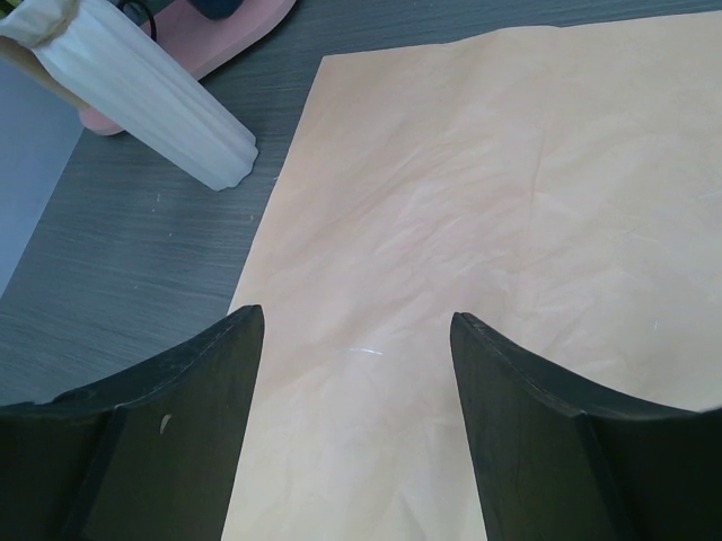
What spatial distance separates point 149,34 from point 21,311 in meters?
0.419

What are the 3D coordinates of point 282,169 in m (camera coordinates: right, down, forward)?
(-0.087, -0.110, 0.482)

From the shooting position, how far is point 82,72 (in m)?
0.350

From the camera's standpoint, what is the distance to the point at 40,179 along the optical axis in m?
0.678

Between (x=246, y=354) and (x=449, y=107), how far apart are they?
0.357m

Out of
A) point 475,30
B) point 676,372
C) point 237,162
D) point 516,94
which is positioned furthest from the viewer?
point 237,162

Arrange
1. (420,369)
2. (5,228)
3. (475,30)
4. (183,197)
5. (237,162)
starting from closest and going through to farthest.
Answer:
(420,369) < (475,30) < (237,162) < (183,197) < (5,228)

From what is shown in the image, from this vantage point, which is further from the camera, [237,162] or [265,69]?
[265,69]

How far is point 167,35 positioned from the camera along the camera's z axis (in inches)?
24.66

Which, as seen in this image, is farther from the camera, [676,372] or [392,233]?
[392,233]

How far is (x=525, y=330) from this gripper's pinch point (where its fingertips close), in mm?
214

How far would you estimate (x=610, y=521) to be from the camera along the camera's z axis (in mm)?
61

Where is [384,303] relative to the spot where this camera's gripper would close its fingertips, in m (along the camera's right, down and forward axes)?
(0.021, 0.011, 0.228)

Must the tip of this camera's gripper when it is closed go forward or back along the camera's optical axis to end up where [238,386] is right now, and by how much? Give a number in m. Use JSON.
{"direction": "back", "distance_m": 0.026}

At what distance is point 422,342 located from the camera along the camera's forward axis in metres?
0.352

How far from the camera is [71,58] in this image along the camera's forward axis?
1.114 ft

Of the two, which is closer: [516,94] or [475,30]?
[516,94]

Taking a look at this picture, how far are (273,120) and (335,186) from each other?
0.467 feet

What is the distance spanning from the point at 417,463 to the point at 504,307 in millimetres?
133

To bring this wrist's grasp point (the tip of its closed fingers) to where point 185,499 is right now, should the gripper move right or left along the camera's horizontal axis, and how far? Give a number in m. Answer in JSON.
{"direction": "left", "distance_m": 0.033}

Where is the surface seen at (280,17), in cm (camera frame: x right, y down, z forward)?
(-10.4, -32.0, 55.5)

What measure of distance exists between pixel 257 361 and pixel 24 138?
758 mm

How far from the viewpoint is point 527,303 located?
329 millimetres

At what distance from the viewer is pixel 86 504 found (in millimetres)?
61

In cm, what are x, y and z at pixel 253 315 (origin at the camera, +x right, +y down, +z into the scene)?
(-3.6, 1.5, 14.4)

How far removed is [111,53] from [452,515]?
17.14 inches

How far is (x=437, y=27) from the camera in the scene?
1.521ft
